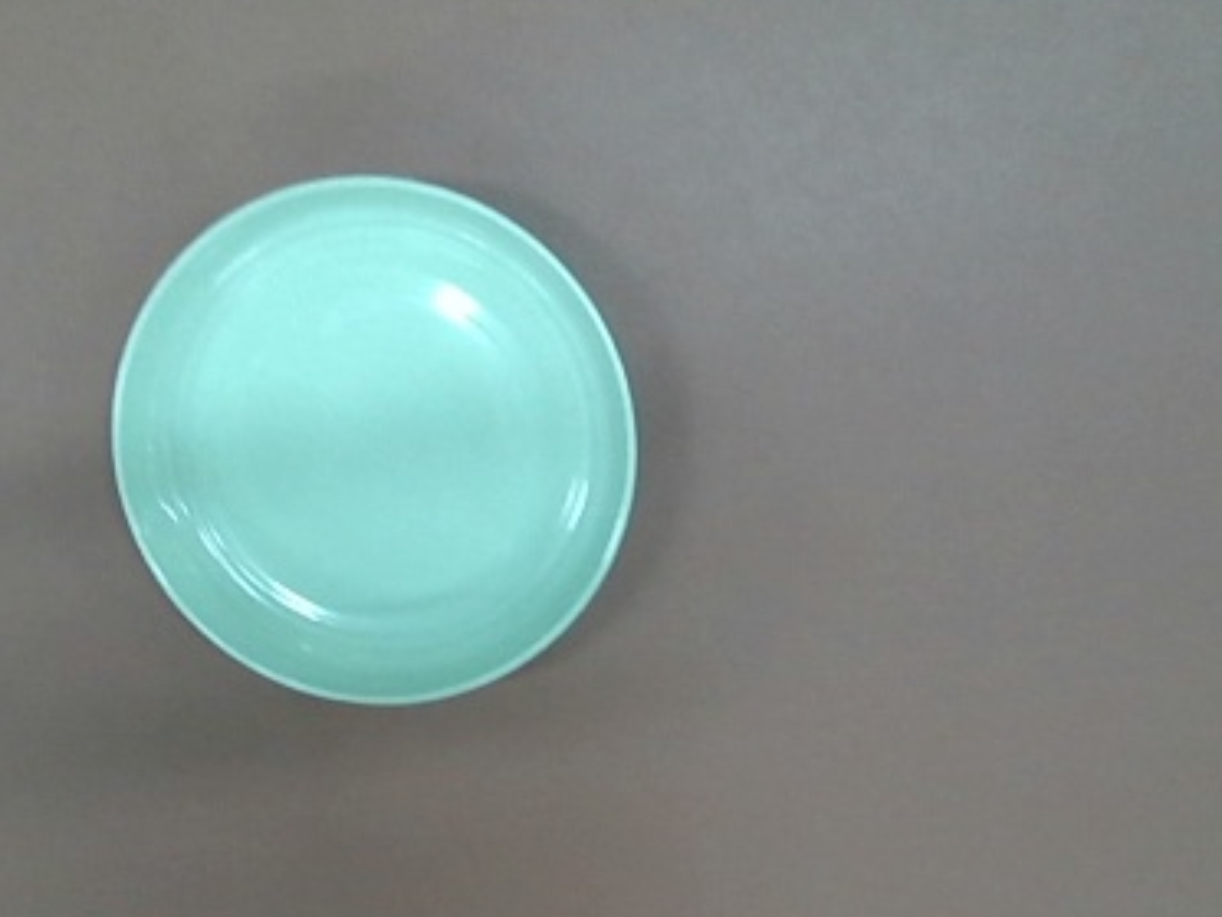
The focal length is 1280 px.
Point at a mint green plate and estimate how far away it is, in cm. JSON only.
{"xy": [376, 442], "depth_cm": 49.8}
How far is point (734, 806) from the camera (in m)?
0.54
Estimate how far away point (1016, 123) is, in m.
0.46
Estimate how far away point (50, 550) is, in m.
0.52
